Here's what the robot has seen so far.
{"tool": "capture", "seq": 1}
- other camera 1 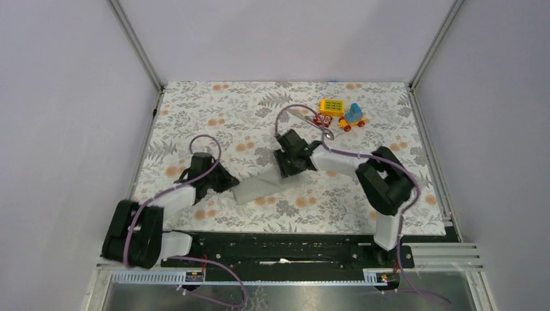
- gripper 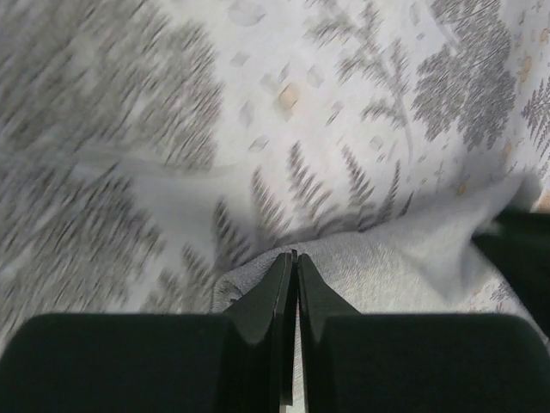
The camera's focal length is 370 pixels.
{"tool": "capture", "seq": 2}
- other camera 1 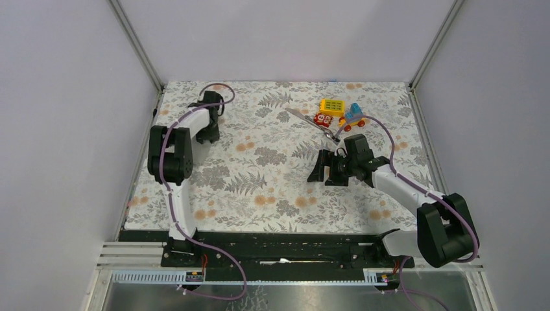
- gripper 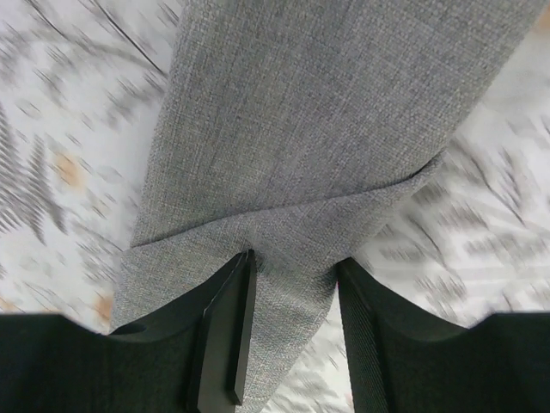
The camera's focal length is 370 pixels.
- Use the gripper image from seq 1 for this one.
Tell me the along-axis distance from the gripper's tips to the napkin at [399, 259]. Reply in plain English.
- The axial distance from the jaws to the napkin at [399, 259] is 3 cm.
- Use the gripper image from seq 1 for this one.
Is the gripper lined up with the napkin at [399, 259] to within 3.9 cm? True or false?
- False
